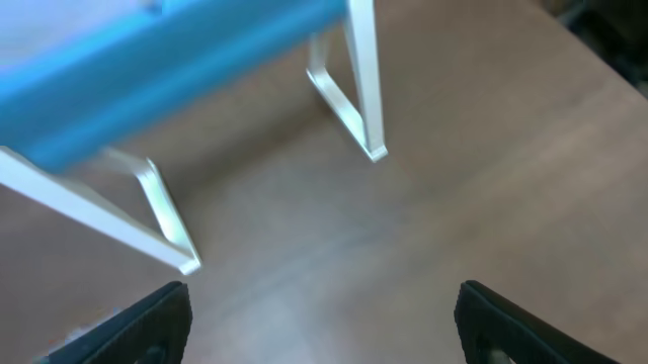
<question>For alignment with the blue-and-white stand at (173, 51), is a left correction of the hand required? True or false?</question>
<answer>True.</answer>
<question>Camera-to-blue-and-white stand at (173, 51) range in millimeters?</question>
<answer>228 mm.</answer>
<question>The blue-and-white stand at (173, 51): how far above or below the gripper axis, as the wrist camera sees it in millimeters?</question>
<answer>47 mm up.</answer>
